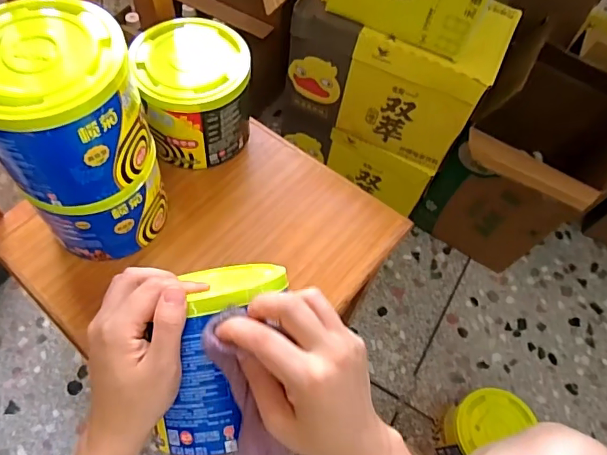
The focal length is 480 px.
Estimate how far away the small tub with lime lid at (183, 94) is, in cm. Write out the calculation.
Edges: (192, 17), (192, 170)
Actual size ≈ 18.5 cm
Size in pixels = 170 - 17 = 153 px
Depth = focal length · actual size / size in pixels = 480 · 18.5 / 153 = 58.0 cm
